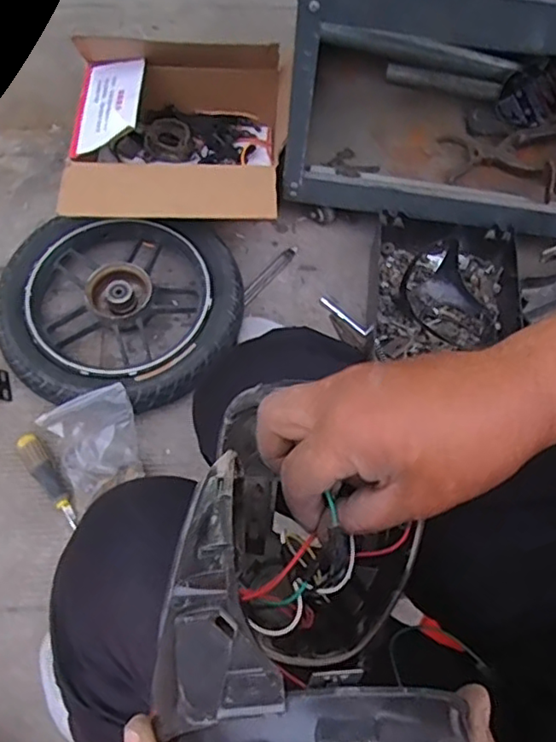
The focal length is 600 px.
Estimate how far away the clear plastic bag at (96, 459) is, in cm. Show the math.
Endpoints: (75, 397), (116, 486)
Actual span ≈ 13.0 cm
Span in pixels = √((116 - 75)² + (486 - 397)²) = 98 px
Distance = focal length × actual span / span in pixels = 600 × 13.0 / 98 = 79.6 cm
